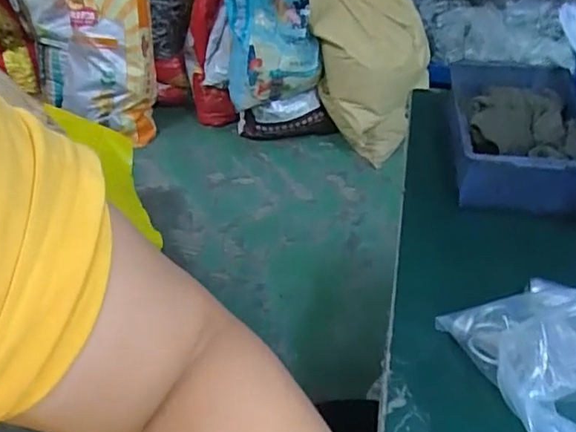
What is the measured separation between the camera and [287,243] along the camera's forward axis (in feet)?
4.94

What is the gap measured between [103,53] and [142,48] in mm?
149

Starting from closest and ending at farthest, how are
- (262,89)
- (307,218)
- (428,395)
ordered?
(428,395) → (307,218) → (262,89)

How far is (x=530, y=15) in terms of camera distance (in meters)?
1.68

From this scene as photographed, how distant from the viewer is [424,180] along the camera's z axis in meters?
0.44

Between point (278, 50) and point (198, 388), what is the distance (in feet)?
5.31

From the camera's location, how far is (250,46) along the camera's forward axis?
1.71 meters

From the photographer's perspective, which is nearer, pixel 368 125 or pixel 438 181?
pixel 438 181

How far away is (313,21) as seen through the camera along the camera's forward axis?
1.61m

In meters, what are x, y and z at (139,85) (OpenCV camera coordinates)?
(-0.534, -0.468, 1.993)

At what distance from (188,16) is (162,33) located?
0.662ft

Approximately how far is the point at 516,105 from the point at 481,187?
86 mm

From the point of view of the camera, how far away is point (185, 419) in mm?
216

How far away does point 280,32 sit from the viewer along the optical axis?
1693 mm

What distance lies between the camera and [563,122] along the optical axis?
434 millimetres

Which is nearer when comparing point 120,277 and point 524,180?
point 120,277

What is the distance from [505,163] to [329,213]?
1.17m

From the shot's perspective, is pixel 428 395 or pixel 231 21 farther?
pixel 231 21

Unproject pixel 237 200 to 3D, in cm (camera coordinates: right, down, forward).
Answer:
(-14.9, -4.8, 166.7)

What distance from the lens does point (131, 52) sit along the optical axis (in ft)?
6.50

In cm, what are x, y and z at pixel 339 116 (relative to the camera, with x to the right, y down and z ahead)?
(15.4, -30.1, 171.6)

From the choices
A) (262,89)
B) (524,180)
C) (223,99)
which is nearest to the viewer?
(524,180)

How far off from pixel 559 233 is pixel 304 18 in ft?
4.44
